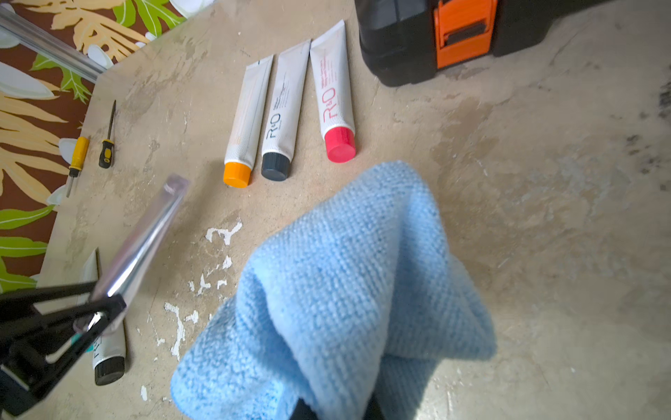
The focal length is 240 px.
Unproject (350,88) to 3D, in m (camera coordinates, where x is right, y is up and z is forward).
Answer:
(0.017, 0.116, 0.242)

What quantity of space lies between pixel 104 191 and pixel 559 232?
0.674 meters

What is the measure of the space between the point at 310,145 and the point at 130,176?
38.0 cm

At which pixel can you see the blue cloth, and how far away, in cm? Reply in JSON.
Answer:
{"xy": [344, 283], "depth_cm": 6.4}

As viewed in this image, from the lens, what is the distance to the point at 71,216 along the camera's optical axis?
505 mm

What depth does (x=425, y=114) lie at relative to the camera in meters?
0.210

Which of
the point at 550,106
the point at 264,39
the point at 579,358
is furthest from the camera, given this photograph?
the point at 264,39

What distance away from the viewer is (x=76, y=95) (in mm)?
621

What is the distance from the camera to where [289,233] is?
76 millimetres

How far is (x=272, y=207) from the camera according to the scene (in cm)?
26.5

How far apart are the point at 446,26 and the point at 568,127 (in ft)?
0.355

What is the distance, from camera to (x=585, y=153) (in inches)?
6.20

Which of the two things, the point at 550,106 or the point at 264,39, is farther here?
the point at 264,39

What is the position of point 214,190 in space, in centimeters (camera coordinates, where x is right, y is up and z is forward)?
(-16.0, 2.4, 31.5)

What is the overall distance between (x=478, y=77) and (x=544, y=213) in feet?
0.374

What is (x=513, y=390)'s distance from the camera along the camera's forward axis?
0.149 m

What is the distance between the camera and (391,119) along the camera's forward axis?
0.224 metres
